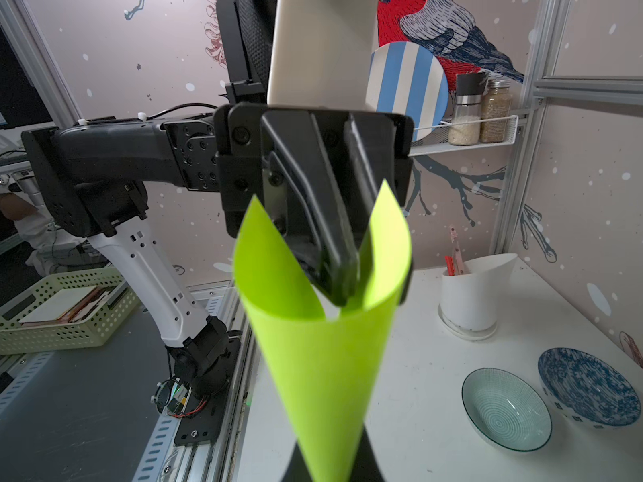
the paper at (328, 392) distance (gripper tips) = 0.057 m
